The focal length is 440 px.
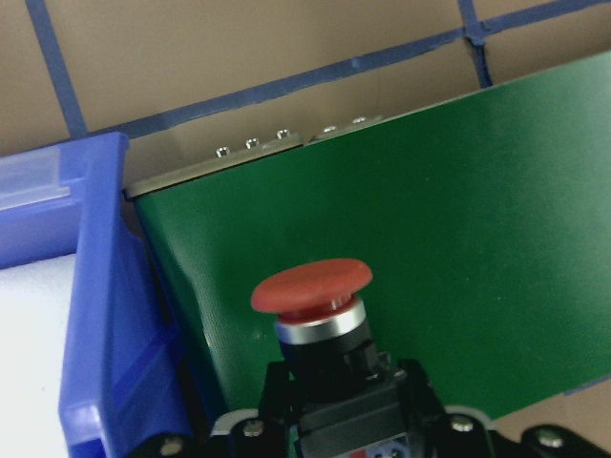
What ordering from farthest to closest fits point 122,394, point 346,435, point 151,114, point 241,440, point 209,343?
point 151,114
point 209,343
point 122,394
point 346,435
point 241,440

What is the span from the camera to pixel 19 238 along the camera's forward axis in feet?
0.66

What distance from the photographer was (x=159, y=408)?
195 mm

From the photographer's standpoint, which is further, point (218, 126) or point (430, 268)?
point (218, 126)

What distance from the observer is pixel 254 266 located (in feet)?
0.64

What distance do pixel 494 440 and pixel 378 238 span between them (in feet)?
0.34

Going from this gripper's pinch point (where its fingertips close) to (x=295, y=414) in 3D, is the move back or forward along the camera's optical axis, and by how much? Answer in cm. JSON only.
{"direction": "back", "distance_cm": 2.7}

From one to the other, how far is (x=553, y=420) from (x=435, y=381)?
146 millimetres

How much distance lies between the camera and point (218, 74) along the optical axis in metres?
0.26

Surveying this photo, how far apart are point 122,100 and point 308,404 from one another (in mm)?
205

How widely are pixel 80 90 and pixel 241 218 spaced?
5.46 inches

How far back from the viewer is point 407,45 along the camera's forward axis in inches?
10.73

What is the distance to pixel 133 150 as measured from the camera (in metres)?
0.26

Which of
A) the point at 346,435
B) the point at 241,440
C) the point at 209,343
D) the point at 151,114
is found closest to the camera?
the point at 241,440

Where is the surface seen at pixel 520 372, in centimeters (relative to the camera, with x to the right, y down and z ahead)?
(10.0, 6.7, 20.9)

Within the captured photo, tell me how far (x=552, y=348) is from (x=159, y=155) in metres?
0.23

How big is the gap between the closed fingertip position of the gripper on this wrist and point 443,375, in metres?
0.07

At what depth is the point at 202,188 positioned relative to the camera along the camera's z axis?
19.1 cm

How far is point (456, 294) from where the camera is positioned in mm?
205

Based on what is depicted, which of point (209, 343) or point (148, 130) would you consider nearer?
point (209, 343)

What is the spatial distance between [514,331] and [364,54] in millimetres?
178

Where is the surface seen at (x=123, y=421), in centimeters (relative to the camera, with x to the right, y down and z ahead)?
(-6.2, 6.4, 14.8)

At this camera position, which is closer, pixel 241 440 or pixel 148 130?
pixel 241 440

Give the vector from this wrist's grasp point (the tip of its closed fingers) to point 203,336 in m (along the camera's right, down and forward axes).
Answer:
(-0.058, -0.012, 0.032)

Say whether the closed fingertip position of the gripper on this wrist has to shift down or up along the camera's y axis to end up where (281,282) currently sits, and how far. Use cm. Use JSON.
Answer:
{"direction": "up", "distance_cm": 4.0}

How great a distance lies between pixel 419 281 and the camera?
0.665ft

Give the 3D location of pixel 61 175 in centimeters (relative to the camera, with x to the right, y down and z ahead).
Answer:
(-10.7, -2.4, 19.3)
